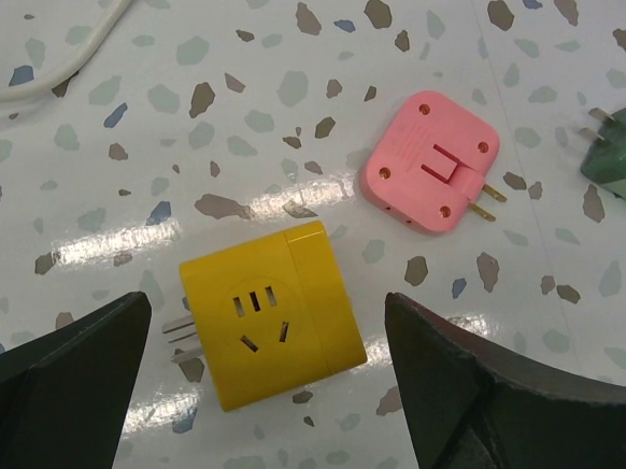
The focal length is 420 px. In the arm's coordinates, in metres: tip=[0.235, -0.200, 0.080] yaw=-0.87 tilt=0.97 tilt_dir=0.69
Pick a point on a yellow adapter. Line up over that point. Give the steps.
Yellow adapter: pixel (272, 318)
Spot straight below the gripper: (265, 302)
Offset right in the image ≈ 0.003 m
Offset up in the image ≈ -0.006 m
Image right, in the arm's axes = (cos(yaw), sin(yaw)) = (cos(-0.87), sin(-0.87)) = (0.645, -0.764)
Image up, in the arm's axes = (-sin(yaw), cos(yaw)) = (0.764, 0.645)
Move = offset right · image right + offset up · image up = 0.003 · (0.645, -0.764) + (-0.006) · (0.764, 0.645) = (-0.003, -0.006) m
Goal = tip + move = (0.235, -0.200) + (-0.003, -0.006) = (0.232, -0.206) m
Distance to move = √((-0.003)² + (-0.006)²) = 0.007 m
Lined up before the move (within 0.02 m)? 0.007 < 0.02, so yes
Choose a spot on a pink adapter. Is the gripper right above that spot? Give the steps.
Pink adapter: pixel (431, 160)
Spot straight below the gripper: (265, 302)
Offset right in the image ≈ 0.082 m
Offset up in the image ≈ 0.068 m
Image right, in the arm's axes = (cos(yaw), sin(yaw)) = (cos(-0.87), sin(-0.87)) = (0.645, -0.764)
Image up, in the arm's axes = (-sin(yaw), cos(yaw)) = (0.764, 0.645)
Move = offset right · image right + offset up · image up = 0.082 · (0.645, -0.764) + 0.068 · (0.764, 0.645) = (0.105, -0.019) m
Goal = tip + move = (0.235, -0.200) + (0.105, -0.019) = (0.340, -0.219) m
Distance to move = √(0.105² + (-0.019)²) = 0.107 m
Lined up (within 0.02 m)? 0.107 ≥ 0.02, so no
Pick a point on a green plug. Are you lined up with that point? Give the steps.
Green plug: pixel (610, 155)
Spot straight below the gripper: (265, 302)
Offset right in the image ≈ 0.175 m
Offset up in the image ≈ 0.072 m
Image right, in the arm's axes = (cos(yaw), sin(yaw)) = (cos(-0.87), sin(-0.87)) = (0.645, -0.764)
Image up, in the arm's axes = (-sin(yaw), cos(yaw)) = (0.764, 0.645)
Move = offset right · image right + offset up · image up = 0.175 · (0.645, -0.764) + 0.072 · (0.764, 0.645) = (0.168, -0.087) m
Goal = tip + move = (0.235, -0.200) + (0.168, -0.087) = (0.403, -0.287) m
Distance to move = √(0.168² + (-0.087)²) = 0.189 m
Lined up (within 0.02 m)? 0.189 ≥ 0.02, so no
